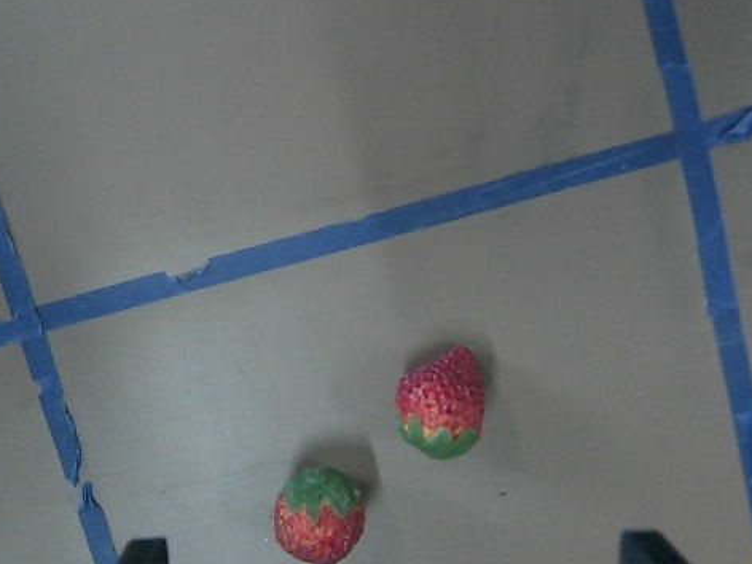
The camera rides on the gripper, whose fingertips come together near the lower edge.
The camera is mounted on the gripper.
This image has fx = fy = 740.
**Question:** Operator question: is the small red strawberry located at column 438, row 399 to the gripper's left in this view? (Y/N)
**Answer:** N.

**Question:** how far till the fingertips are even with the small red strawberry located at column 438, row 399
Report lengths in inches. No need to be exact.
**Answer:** 3 in.

